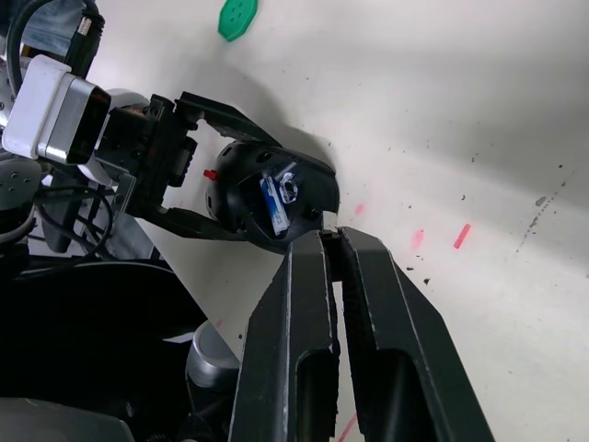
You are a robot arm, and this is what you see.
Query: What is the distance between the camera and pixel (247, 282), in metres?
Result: 0.239
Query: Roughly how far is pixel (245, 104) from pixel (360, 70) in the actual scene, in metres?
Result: 0.100
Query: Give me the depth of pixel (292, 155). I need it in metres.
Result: 0.206
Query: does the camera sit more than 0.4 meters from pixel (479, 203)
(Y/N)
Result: N
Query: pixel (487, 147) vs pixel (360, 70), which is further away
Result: pixel (360, 70)
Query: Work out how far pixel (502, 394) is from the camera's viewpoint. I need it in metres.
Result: 0.134
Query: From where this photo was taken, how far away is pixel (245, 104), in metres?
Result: 0.270
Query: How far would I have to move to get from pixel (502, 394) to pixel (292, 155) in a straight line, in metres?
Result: 0.150
